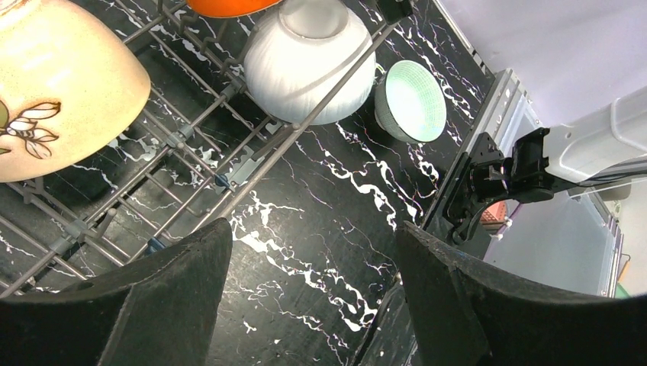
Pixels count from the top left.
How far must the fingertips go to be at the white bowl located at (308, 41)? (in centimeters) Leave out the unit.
15.7
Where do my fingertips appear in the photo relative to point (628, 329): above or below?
above
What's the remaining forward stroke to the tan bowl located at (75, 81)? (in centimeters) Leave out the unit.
6.5
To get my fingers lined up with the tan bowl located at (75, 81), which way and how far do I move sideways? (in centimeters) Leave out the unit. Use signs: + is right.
-12.1
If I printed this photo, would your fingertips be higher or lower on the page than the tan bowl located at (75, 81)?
lower
